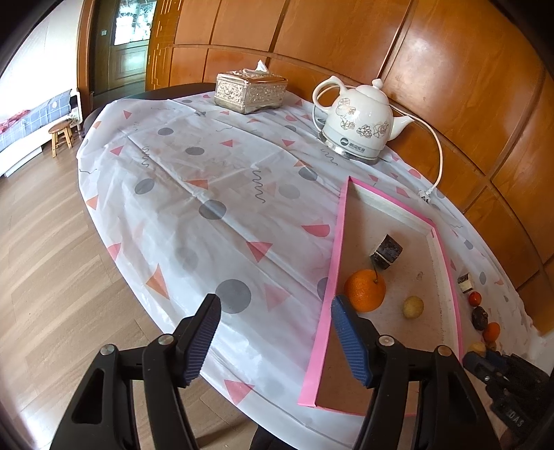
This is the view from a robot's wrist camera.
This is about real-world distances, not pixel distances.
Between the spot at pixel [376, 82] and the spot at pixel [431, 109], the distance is 174 mm.
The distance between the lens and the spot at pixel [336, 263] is 188 mm.
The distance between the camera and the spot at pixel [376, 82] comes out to 317 mm.
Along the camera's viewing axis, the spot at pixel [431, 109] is 342 mm out.
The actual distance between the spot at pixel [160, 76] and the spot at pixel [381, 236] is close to 2308 mm.
